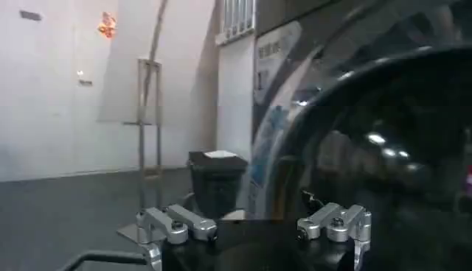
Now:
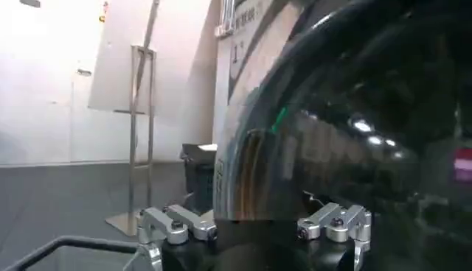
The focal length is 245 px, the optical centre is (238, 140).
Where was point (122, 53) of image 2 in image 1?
[128, 66]
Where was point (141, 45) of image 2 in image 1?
[148, 58]
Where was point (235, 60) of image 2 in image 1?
[260, 87]
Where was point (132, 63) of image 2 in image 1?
[138, 76]
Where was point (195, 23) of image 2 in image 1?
[198, 33]
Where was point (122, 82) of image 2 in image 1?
[130, 94]
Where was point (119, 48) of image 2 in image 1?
[125, 62]
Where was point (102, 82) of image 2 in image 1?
[111, 95]
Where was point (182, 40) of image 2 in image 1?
[186, 51]
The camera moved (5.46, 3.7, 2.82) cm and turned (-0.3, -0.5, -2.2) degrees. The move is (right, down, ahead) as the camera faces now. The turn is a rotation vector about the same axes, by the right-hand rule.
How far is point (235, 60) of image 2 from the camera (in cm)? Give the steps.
Same point in image 1: (260, 87)
Lens distortion: small
Corrected for the turn = (260, 87) rotated by (0.3, 0.5, 2.2) degrees = (264, 87)
Shift in x = 264 - 235 = 29 px
Pixels from centre = 264 - 238 = 26 px
Depth = (focal length * move right - pixels from centre * move ahead) / shift = (245 * 5.46 - 26 * 2.82) / 29 = (1337.7 - 73.32) / 29 = 1264.38 / 29 = 43.6 cm
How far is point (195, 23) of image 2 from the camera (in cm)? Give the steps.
Same point in image 1: (198, 33)
Lens distortion: small
Corrected for the turn = (198, 33) rotated by (0.3, 0.5, 2.2) degrees = (204, 30)
Shift in x = 204 - 195 = 9 px, too small to triangulate
Depth by eye ~ 163.1 cm
